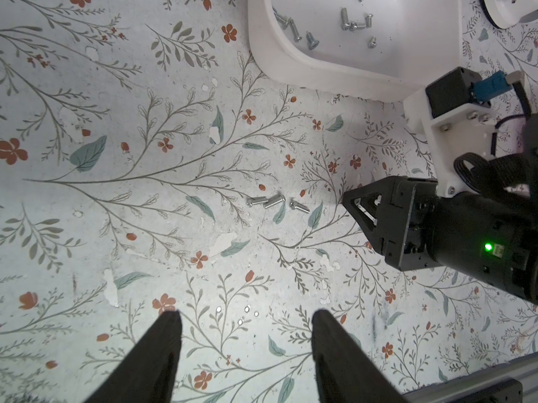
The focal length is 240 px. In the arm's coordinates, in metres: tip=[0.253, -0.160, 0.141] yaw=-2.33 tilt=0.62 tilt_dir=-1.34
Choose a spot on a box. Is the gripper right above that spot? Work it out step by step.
Box: at (350, 23)
Spot straight below the gripper: (197, 251)
Error right in the image ≈ 0.177 m
Error up in the image ≈ 0.239 m
Image right, in the arm's axes = (cos(yaw), sin(yaw)) = (cos(-2.33), sin(-2.33)) = (-0.688, -0.725)
Image up, in the arm's axes = (-sin(yaw), cos(yaw)) = (0.725, -0.688)
Move = error right × image right + error up × image up = 0.177 × (-0.688, -0.725) + 0.239 × (0.725, -0.688) = (0.051, -0.293) m
New position = tip + move = (0.253, -0.160) + (0.051, -0.293) = (0.304, -0.453) m
Length of the move = √(0.051² + (-0.293)²) = 0.297 m
Lined up (within 0.02 m)? 0.297 ≥ 0.02, so no
